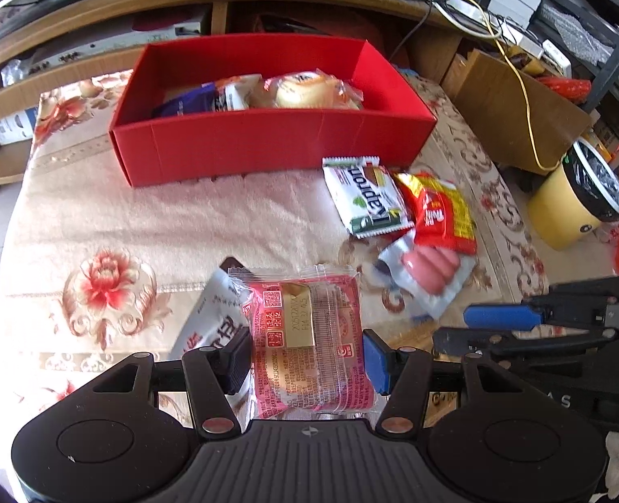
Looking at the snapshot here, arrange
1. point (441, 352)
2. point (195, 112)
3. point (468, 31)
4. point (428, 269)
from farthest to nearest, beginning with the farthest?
point (468, 31), point (195, 112), point (428, 269), point (441, 352)

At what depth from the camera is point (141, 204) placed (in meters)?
0.231

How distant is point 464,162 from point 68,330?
44.5 centimetres

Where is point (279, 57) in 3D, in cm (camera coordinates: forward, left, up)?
(33.1, 3.8, 24.9)

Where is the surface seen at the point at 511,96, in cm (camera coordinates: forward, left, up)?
(43.0, -38.5, 30.3)

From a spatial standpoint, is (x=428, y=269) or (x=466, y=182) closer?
(x=428, y=269)

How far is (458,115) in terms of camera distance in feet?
1.250

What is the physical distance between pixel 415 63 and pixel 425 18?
0.207 metres

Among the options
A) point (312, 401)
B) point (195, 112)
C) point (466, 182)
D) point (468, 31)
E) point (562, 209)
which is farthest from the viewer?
point (562, 209)

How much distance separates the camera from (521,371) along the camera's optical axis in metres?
0.096

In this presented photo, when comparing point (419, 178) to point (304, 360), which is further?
point (419, 178)

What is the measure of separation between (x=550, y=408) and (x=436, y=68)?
0.645 meters

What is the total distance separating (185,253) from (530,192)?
3.243 feet

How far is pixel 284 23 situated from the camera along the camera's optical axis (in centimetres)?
39.7

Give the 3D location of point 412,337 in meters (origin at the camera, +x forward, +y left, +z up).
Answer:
(0.220, -0.080, -0.066)

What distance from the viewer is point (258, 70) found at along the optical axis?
33.9 cm

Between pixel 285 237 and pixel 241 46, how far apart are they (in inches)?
10.11

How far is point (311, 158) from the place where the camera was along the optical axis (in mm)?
268

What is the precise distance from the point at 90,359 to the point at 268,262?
6.09 inches

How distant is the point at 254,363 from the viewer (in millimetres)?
129

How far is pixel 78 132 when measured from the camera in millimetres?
264

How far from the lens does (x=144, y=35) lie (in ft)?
1.006

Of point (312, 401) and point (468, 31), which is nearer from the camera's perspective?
point (312, 401)
